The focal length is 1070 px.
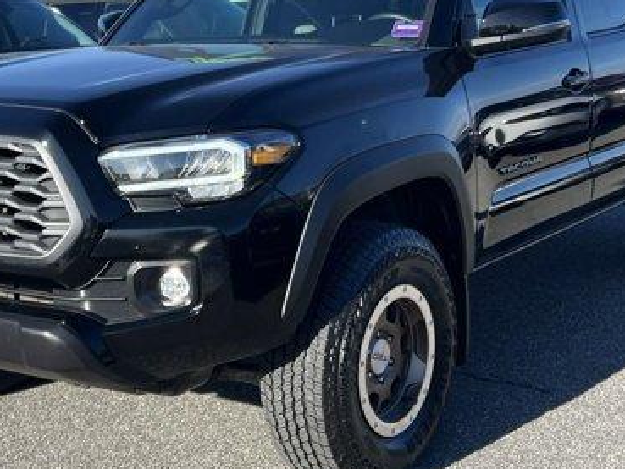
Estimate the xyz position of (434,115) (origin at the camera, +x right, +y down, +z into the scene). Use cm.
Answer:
(42, -41, 373)

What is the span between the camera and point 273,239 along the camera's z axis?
10.0 feet

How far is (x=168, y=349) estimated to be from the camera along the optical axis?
3.01 meters

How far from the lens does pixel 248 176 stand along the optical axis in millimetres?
3039

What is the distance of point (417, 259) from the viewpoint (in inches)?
141

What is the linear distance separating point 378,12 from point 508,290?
227 cm

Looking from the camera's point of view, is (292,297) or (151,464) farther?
(151,464)

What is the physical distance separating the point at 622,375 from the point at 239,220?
2.29 m

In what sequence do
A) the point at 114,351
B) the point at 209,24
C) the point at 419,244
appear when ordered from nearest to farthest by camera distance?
the point at 114,351
the point at 419,244
the point at 209,24

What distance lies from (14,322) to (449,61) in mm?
1842

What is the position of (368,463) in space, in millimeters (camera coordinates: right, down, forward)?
(178, 730, 3470)

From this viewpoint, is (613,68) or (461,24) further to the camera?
(613,68)

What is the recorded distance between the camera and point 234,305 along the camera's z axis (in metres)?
3.01

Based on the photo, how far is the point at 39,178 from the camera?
3022mm

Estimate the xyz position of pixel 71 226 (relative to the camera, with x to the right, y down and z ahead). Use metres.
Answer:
(-0.67, -0.02, 2.98)

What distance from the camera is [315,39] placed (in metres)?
4.17

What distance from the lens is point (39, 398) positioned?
4423 millimetres

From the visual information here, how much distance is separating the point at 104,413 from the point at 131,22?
1.82 metres

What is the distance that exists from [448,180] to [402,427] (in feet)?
2.85

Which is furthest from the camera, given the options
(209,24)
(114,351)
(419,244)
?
(209,24)

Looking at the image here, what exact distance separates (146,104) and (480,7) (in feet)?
5.58

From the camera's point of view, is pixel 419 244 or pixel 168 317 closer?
pixel 168 317

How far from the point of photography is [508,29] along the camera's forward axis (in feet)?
13.4
